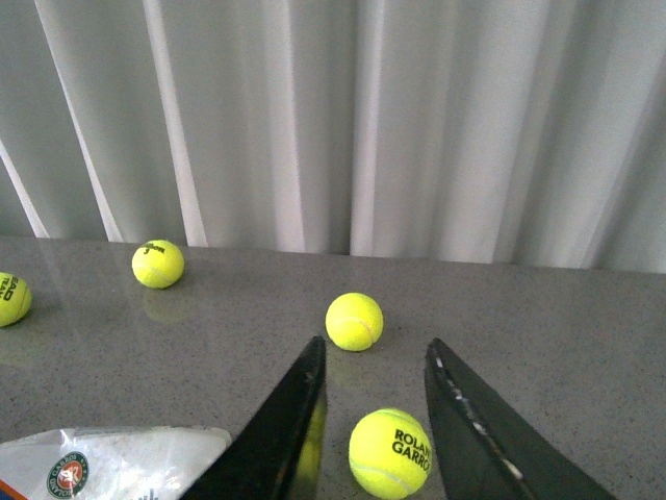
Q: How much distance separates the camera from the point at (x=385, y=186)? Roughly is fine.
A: 63 cm
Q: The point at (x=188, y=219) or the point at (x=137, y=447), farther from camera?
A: the point at (x=188, y=219)
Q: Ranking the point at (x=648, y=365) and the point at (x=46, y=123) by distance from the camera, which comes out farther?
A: the point at (x=46, y=123)
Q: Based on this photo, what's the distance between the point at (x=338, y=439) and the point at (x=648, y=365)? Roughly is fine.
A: 38 cm
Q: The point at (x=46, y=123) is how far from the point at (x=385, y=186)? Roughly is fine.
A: 54 cm
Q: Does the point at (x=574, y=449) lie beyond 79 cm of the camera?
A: no
